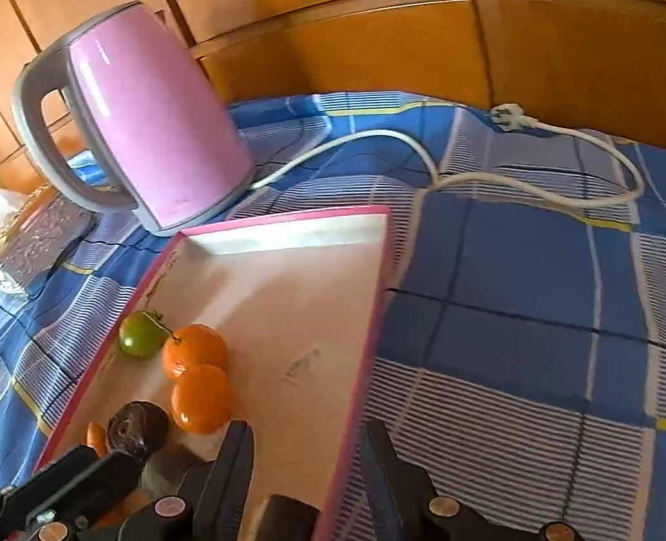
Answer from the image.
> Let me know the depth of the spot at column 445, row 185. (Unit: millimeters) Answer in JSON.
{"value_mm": 290}
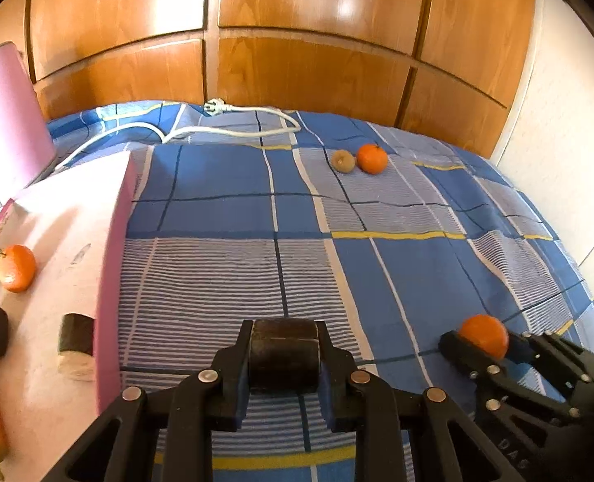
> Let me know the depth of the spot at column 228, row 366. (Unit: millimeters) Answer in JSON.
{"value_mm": 79}
